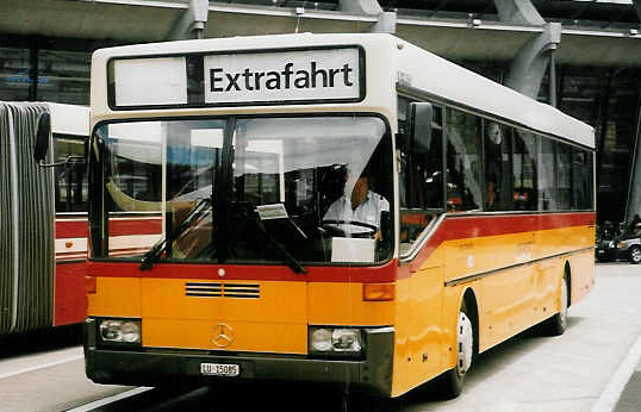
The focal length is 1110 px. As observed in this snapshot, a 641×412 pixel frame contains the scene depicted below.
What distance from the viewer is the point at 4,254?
12.5m

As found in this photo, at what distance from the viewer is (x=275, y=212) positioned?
26.6 ft

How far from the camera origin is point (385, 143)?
26.5 feet

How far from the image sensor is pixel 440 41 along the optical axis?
37774 millimetres

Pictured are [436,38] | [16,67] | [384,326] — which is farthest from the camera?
[436,38]

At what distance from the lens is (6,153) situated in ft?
41.3

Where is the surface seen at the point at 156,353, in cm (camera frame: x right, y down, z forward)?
(-123, 111, 829)

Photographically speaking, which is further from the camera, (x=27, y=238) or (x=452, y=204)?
(x=27, y=238)

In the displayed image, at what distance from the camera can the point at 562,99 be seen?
45.2 metres

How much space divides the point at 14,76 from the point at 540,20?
17739mm

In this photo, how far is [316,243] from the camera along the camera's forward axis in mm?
8035

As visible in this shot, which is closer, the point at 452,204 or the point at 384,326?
the point at 384,326

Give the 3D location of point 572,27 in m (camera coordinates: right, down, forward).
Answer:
(8.95, -6.33, 40.39)

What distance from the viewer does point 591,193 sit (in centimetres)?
1772

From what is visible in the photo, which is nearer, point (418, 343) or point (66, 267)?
point (418, 343)

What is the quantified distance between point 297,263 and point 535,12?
1261 inches

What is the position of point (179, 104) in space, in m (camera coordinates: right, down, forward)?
(-1.08, -0.78, 8.51)

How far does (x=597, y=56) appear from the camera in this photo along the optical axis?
42027 millimetres

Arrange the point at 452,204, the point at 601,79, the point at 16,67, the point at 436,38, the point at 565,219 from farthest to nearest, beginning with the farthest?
1. the point at 601,79
2. the point at 436,38
3. the point at 16,67
4. the point at 565,219
5. the point at 452,204

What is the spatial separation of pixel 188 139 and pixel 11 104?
5194mm

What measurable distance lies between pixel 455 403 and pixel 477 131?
2574mm

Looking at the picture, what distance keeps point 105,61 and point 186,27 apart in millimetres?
22877

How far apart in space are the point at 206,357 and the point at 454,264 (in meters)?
2.62
